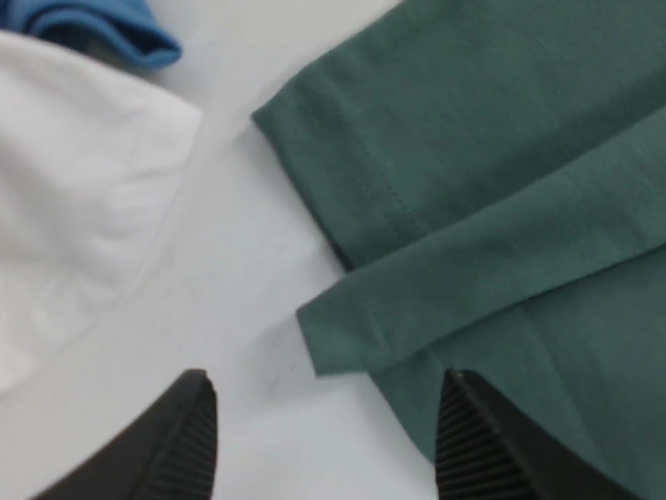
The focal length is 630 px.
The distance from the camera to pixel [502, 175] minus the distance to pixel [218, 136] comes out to -30 millimetres.
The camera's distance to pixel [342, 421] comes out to 184 millimetres.
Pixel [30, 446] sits 228 millimetres from the camera.
